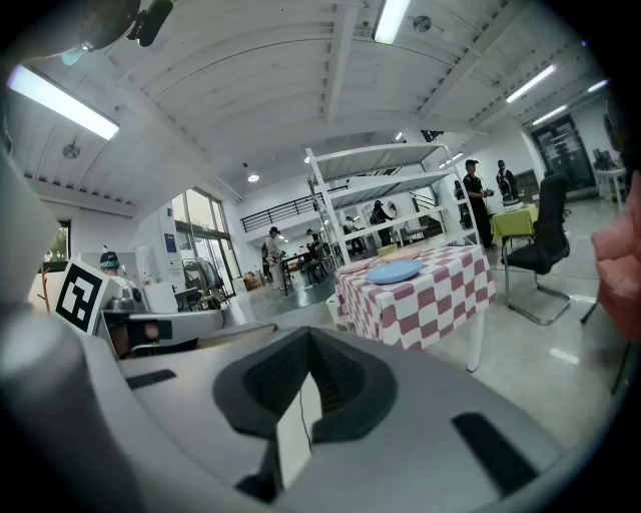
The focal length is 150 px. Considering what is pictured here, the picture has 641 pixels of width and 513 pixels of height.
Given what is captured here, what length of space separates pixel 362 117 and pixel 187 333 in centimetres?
309.9

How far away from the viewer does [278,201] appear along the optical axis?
6.50 metres

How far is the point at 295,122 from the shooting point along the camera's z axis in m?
1.80

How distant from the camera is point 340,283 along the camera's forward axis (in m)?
1.14

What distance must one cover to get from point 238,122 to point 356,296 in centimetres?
240.4

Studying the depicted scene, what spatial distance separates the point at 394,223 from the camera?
1.42 metres

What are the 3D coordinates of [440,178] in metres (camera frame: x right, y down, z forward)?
(1.901, -1.138, 1.707)

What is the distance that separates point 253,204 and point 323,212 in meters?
5.57

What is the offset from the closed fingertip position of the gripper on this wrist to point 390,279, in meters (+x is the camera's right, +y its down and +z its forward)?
(0.302, 0.037, 0.426)

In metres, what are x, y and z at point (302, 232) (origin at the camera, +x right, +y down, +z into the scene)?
(-0.409, -1.005, 6.690)

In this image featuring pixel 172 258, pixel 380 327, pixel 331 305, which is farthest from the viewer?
pixel 172 258

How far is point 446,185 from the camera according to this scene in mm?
1844

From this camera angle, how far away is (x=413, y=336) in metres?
0.47

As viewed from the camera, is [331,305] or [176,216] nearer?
[331,305]

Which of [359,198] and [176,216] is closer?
[359,198]

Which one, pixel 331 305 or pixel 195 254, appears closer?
pixel 331 305

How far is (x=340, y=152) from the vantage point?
138.6cm

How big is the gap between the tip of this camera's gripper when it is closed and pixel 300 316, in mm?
2152

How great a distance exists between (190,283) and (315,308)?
3.01m

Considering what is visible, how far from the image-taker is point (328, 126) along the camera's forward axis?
1934 mm

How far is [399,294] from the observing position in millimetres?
454

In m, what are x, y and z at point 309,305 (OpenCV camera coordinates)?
(-0.031, 0.733, 2.166)

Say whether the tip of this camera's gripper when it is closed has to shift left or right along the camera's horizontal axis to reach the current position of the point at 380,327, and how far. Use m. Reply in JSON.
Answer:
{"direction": "right", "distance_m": 0.249}

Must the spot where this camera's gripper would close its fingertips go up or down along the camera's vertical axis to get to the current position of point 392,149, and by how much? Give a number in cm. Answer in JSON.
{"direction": "up", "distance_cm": 130.6}

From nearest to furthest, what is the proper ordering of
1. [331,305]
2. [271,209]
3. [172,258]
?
[331,305] → [172,258] → [271,209]

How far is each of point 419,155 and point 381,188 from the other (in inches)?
39.77

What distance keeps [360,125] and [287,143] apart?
1.21m
